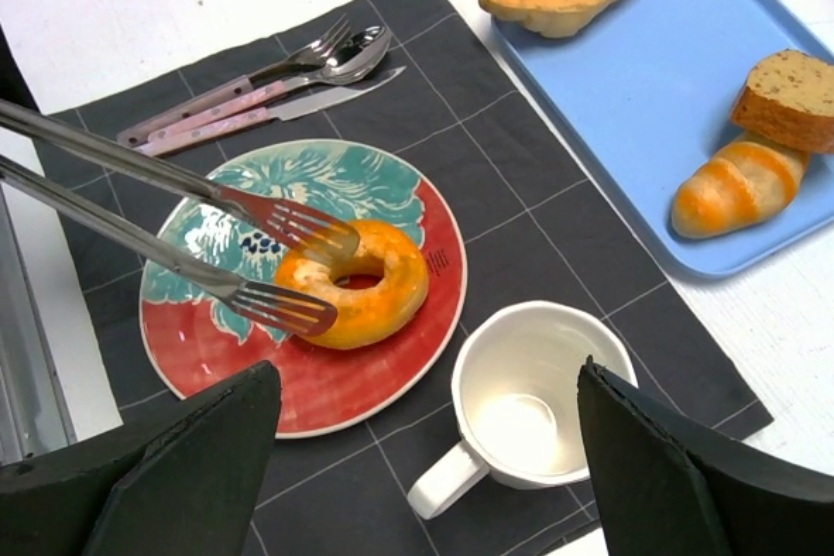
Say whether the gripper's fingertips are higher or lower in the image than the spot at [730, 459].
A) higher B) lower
A)
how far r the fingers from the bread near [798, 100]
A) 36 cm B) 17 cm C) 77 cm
A)
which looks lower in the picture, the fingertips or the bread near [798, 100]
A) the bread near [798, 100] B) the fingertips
B)
